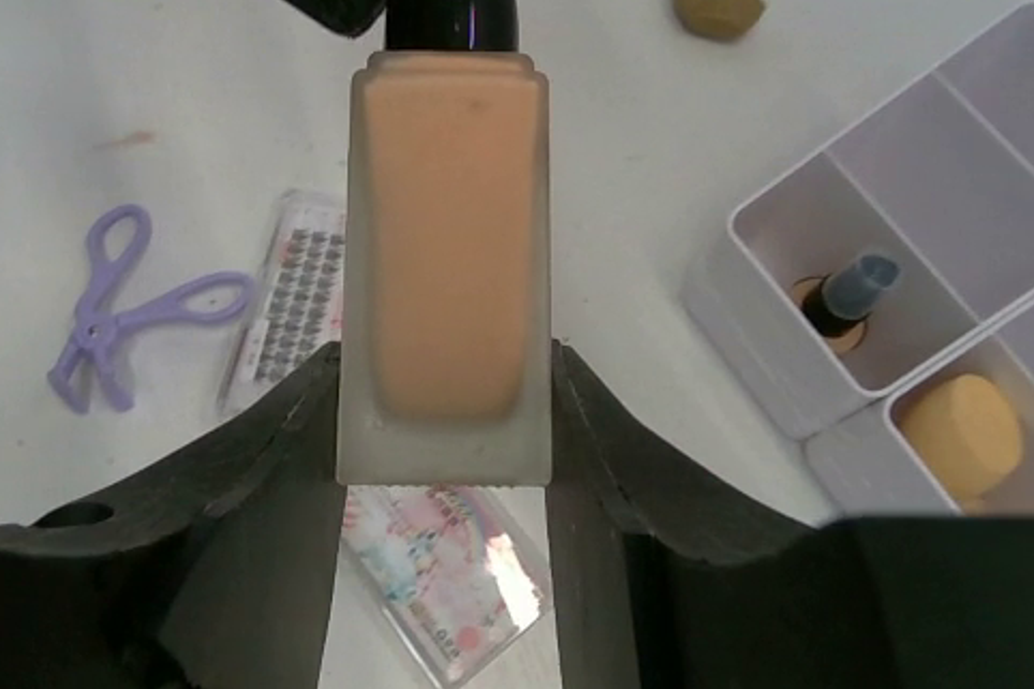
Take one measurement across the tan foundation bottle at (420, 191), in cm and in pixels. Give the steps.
Actual size ≈ 3.0 cm
Opposite edges: (348, 191), (548, 191)
Size in the image = 548 - 348 = 200 px
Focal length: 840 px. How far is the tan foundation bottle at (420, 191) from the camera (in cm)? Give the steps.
Depth = focal length × actual size / size in the image = 840 × 3.0 / 200 = 12.6 cm
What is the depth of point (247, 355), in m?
0.366
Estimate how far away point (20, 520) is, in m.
0.336
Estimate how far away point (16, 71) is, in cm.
42.9
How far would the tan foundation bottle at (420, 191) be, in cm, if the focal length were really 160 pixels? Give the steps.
Depth = focal length × actual size / size in the image = 160 × 3.0 / 200 = 2.4 cm
